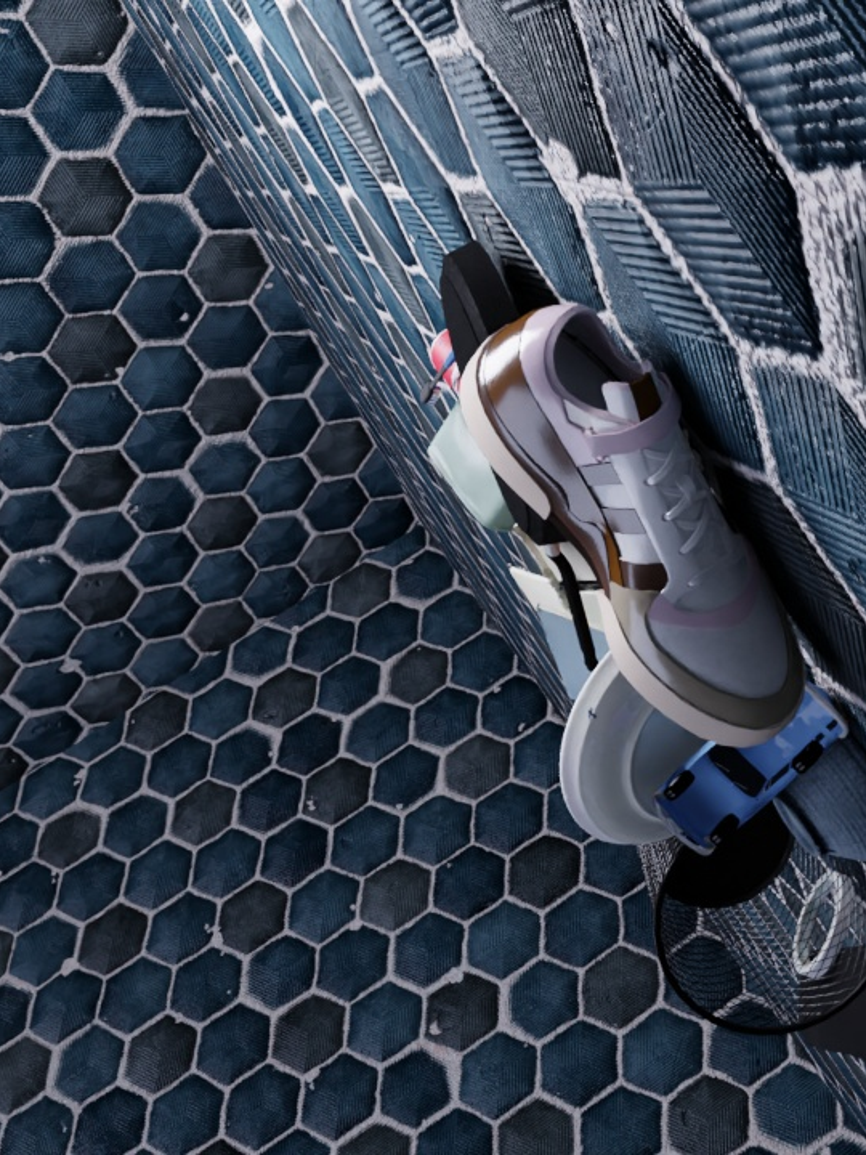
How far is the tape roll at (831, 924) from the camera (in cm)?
127.8
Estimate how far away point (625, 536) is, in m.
0.799
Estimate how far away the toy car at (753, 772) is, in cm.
97.1
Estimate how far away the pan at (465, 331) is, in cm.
109.9
